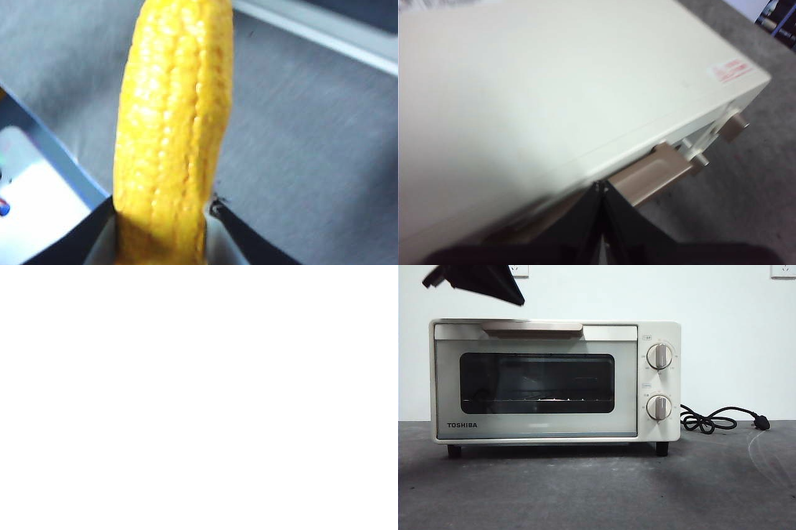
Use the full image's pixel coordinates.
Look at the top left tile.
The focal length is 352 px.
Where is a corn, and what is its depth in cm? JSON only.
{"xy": [172, 107], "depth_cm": 10.2}
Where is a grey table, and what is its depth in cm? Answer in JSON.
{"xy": [314, 169], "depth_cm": 34.9}
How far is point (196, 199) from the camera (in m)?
0.108
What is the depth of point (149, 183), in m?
0.106
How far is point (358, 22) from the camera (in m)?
0.311
